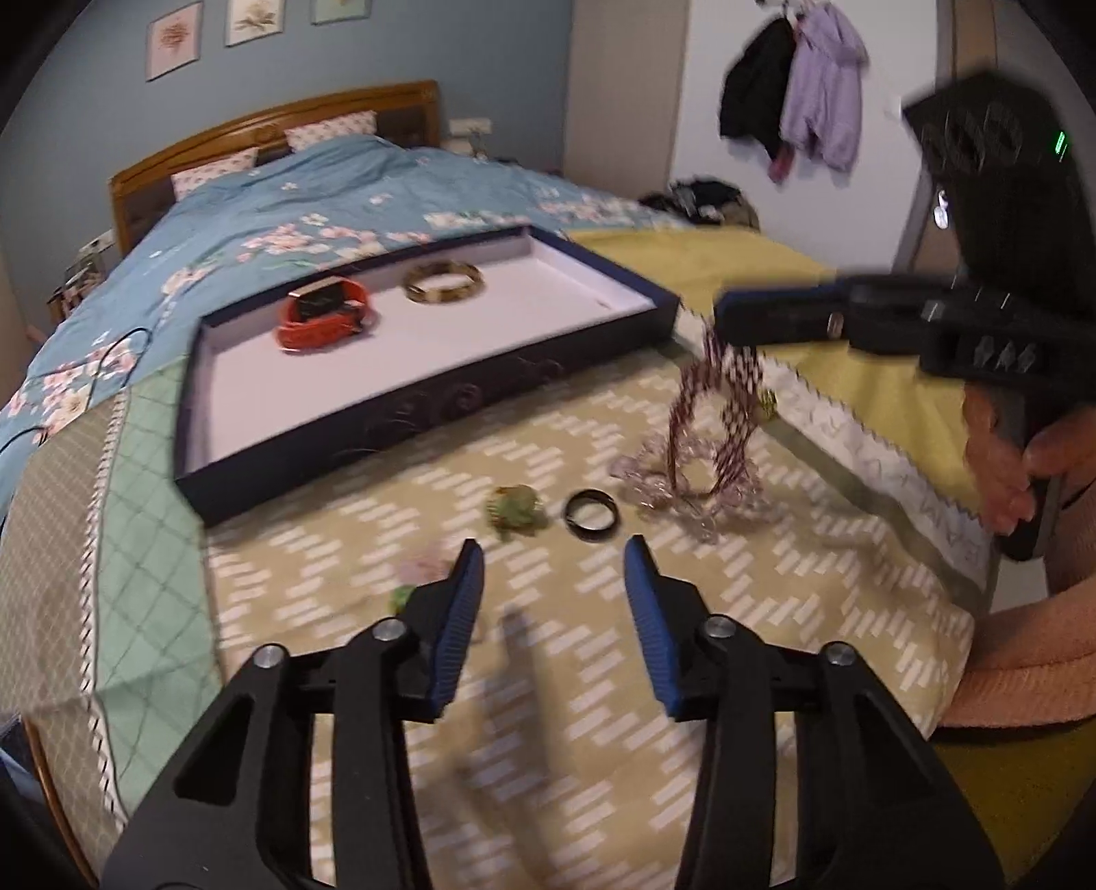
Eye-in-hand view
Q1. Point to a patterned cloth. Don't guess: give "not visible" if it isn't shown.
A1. column 549, row 685

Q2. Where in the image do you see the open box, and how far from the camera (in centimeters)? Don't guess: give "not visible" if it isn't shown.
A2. column 425, row 404, 18cm

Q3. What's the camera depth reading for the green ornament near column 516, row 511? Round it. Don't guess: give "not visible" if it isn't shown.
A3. 16cm.

